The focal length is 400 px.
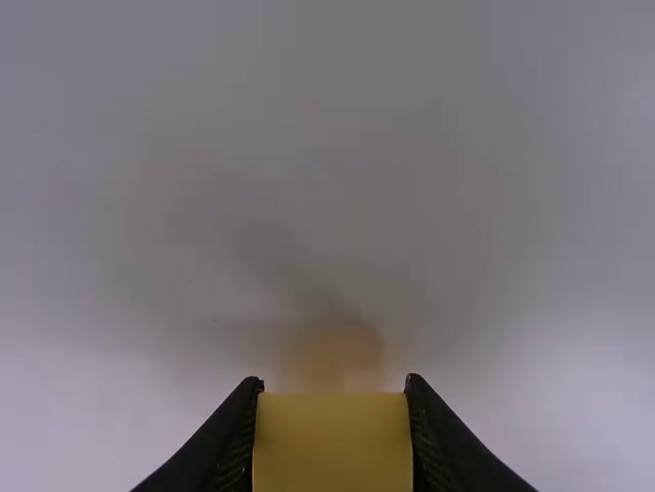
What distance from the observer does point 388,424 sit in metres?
0.08

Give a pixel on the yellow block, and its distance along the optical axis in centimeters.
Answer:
[334, 443], 8.1 centimeters

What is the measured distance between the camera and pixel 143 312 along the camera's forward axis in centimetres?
9.6

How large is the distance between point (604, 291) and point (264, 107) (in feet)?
0.27

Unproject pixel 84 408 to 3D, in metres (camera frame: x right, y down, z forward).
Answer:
(-0.077, 0.050, 0.126)

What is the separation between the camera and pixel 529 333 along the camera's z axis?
96mm

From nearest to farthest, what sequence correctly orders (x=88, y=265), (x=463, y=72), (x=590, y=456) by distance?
(x=463, y=72) → (x=88, y=265) → (x=590, y=456)

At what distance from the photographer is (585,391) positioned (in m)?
0.11

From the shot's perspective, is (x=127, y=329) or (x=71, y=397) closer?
(x=127, y=329)

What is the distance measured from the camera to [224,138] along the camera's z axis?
6.8 cm

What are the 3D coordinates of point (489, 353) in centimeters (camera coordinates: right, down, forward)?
(4.1, 2.6, 10.1)

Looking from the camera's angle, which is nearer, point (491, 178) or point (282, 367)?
point (491, 178)

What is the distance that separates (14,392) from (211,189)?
10.3cm

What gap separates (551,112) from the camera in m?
0.06

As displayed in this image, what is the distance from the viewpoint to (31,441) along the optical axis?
0.14 meters

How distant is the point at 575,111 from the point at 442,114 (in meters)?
0.02

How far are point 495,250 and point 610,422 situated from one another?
8.3 centimetres

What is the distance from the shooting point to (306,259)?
0.08 metres
